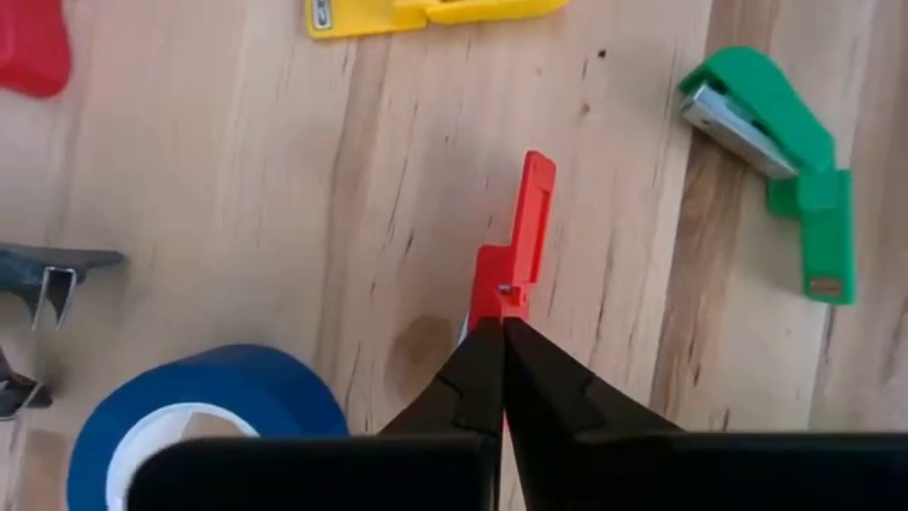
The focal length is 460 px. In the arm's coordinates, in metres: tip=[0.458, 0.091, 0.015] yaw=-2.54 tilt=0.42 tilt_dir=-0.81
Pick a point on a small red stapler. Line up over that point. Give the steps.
Small red stapler: pixel (521, 234)
Spot straight below the gripper: (506, 324)
Gap right in the picture ≈ 0.003 m
Gap up in the picture ≈ 0.024 m
Picture right, in the arm's axes = (cos(yaw), sin(yaw)) = (cos(-2.54), sin(-2.54)) = (-0.824, -0.566)
Picture up, in the arm's axes = (-sin(yaw), cos(yaw)) = (0.566, -0.824)
Move = gap right · picture right + gap up · picture up = 0.003 · (-0.824, -0.566) + 0.024 · (0.566, -0.824) = (0.011, -0.021) m
Goal = tip + move = (0.458, 0.091) + (0.011, -0.021) = (0.469, 0.070) m
Distance to move = √(0.011² + (-0.021)²) = 0.024 m
Lined up to begin with (within 0.02 m)? 0.024 ≥ 0.02, so no
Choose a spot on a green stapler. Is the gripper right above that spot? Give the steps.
Green stapler: pixel (773, 135)
Spot straight below the gripper: (506, 324)
Gap right in the picture ≈ 0.065 m
Gap up in the picture ≈ 0.049 m
Picture right, in the arm's axes = (cos(yaw), sin(yaw)) = (cos(-2.54), sin(-2.54)) = (-0.824, -0.566)
Picture up, in the arm's axes = (-sin(yaw), cos(yaw)) = (0.566, -0.824)
Move = gap right · picture right + gap up · picture up = 0.065 · (-0.824, -0.566) + 0.049 · (0.566, -0.824) = (-0.026, -0.077) m
Goal = tip + move = (0.458, 0.091) + (-0.026, -0.077) = (0.432, 0.014) m
Distance to move = √((-0.026)² + (-0.077)²) = 0.081 m
Lined up (within 0.02 m)? 0.081 ≥ 0.02, so no
